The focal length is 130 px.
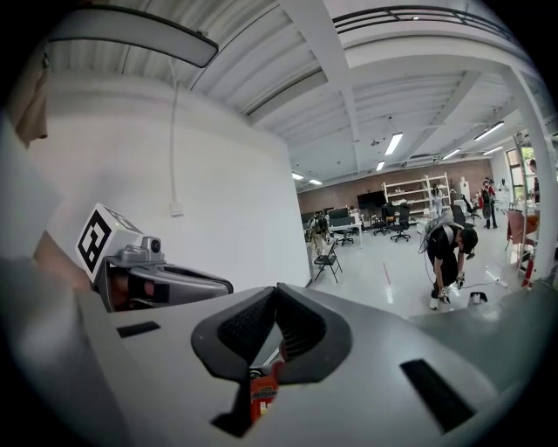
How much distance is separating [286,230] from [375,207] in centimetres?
503.6

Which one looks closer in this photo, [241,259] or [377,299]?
[241,259]

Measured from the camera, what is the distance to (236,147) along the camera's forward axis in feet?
4.445

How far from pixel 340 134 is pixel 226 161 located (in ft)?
8.277

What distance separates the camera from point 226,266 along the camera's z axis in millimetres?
1096

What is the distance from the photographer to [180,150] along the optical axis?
2.763ft

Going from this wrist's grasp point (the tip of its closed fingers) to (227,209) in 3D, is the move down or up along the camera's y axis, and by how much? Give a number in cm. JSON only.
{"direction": "up", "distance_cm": 16.0}

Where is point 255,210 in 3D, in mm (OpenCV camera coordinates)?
(-271, -121, 1499)

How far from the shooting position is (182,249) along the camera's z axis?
0.819 m

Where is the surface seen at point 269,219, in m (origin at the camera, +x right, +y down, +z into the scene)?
(-0.122, -0.023, 1.687)

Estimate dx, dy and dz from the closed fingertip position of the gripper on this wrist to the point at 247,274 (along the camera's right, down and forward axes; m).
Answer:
(-0.322, 0.491, 1.166)

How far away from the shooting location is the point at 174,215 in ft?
2.618

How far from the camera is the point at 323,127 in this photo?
2.104m

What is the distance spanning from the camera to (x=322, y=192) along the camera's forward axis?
5.294m

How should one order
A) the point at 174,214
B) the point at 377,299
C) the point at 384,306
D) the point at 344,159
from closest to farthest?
the point at 174,214
the point at 384,306
the point at 377,299
the point at 344,159

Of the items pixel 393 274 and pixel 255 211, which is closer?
pixel 255 211

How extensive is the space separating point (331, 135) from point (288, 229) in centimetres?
222.3

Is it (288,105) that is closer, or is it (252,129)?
(288,105)

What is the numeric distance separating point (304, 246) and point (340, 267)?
1070 millimetres

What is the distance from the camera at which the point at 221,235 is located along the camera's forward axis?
3.639 ft

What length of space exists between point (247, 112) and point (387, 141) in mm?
3621

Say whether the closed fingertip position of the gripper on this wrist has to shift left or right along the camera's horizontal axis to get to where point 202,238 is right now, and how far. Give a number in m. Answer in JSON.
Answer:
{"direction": "left", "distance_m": 0.604}

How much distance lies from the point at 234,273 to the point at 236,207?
0.644m

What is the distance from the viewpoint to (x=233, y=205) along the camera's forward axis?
4.093 feet

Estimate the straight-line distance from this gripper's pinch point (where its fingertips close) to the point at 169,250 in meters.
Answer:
0.991

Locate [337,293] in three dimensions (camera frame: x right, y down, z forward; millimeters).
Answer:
(996, 1234, 1971)

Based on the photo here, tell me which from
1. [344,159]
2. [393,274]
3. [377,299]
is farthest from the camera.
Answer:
[344,159]
